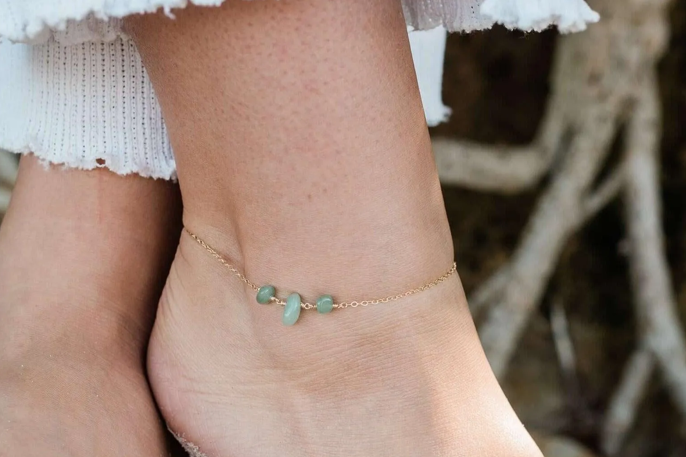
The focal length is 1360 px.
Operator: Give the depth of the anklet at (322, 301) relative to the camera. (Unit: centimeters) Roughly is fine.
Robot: 36
